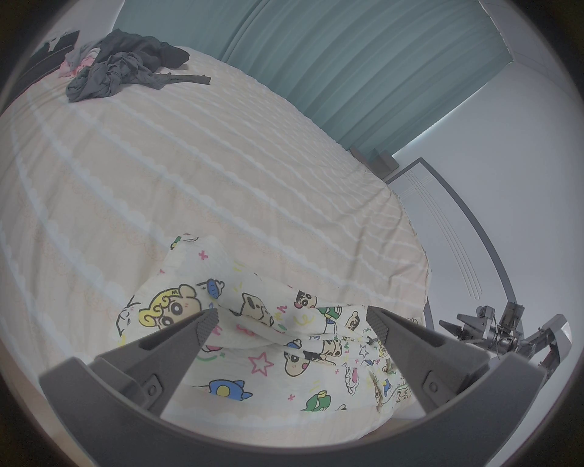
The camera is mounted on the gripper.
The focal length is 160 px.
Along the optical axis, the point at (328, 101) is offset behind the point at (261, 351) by 917mm.
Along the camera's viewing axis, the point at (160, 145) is 187mm out.
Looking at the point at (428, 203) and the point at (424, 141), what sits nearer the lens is the point at (428, 203).
